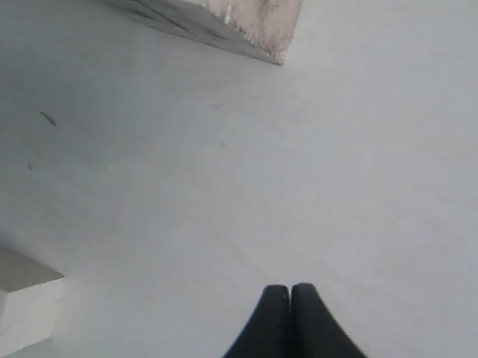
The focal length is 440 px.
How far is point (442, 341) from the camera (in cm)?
19.8
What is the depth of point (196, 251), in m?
0.24
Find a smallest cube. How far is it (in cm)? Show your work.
Position in the image: (32, 288)
Edge pixels: (31, 260), (31, 344)
Apparent size = 344 - 260 = 84 px
Real size: about 4.9 cm
Depth = focal length * real size / apparent size = 440 * 4.9 / 84 = 25.7 cm
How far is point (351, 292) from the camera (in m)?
0.21
